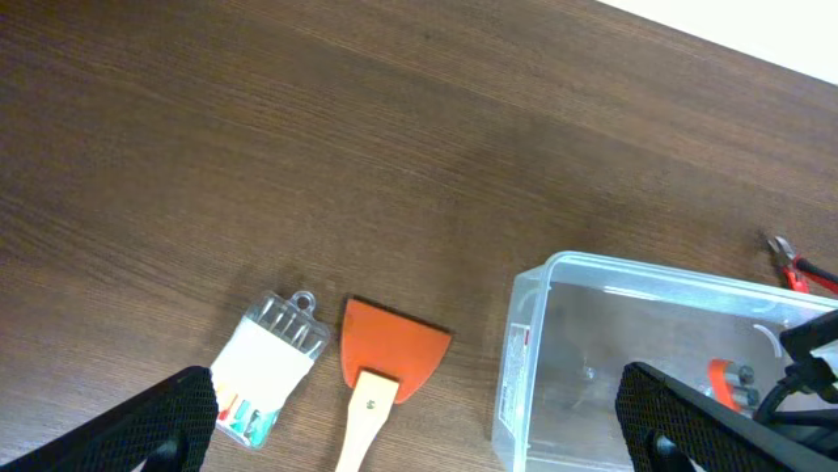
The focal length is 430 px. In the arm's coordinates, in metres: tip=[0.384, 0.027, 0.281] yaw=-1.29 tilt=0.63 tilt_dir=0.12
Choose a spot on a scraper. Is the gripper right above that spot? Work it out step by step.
Scraper: pixel (394, 348)
Where the gripper would land: (382, 328)
Offset right in the picture ~ 0.012 m
Offset up in the picture ~ -0.017 m
Picture right, in the arm's axes = (cos(yaw), sin(yaw)) = (cos(-1.29), sin(-1.29)) = (0.277, -0.961)
Picture up, in the arm's axes = (-sin(yaw), cos(yaw)) = (0.961, 0.277)
Move = offset right * picture right + offset up * picture up = 0.012 * (0.277, -0.961) + (-0.017) * (0.961, 0.277) = (-0.013, -0.016) m
New position = tip + move = (0.384, 0.027) + (-0.013, -0.016) = (0.371, 0.011) m
Length of the move = sqrt((-0.013)**2 + (-0.016)**2) = 0.021 m
Lined up (within 0.02 m)? 0.021 >= 0.02, so no
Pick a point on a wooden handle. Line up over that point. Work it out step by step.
Wooden handle: pixel (373, 395)
Where the gripper would land: (382, 328)
Offset right in the picture ~ -0.005 m
Offset up in the picture ~ -0.055 m
Picture right, in the arm's axes = (cos(yaw), sin(yaw)) = (cos(-1.29), sin(-1.29)) = (0.277, -0.961)
Picture up, in the arm's axes = (-sin(yaw), cos(yaw)) = (0.961, 0.277)
Move = offset right * picture right + offset up * picture up = -0.005 * (0.277, -0.961) + (-0.055) * (0.961, 0.277) = (-0.054, -0.010) m
New position = tip + move = (0.384, 0.027) + (-0.054, -0.010) = (0.330, 0.017) m
Length of the move = sqrt((-0.054)**2 + (-0.010)**2) = 0.055 m
Lined up to begin with (within 0.02 m)? 0.055 >= 0.02, so no
